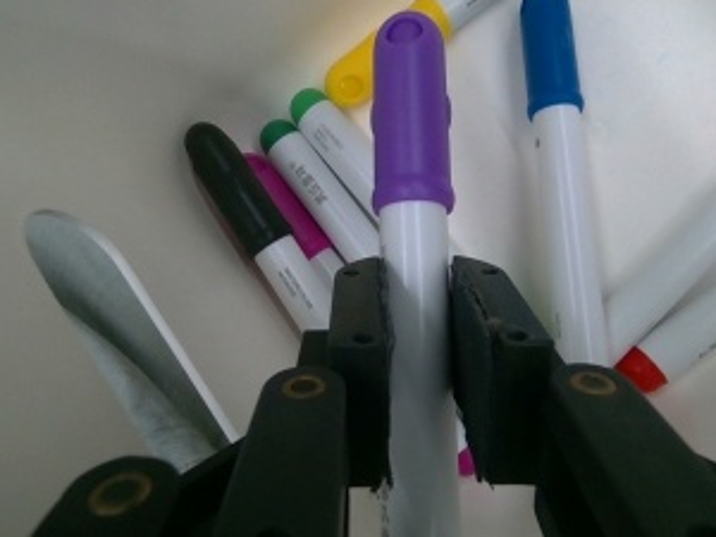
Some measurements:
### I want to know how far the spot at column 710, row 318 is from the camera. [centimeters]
17.0 centimetres or so.

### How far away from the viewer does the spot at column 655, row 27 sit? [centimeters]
Looks like 17.4 centimetres.

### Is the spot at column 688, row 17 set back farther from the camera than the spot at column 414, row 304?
yes

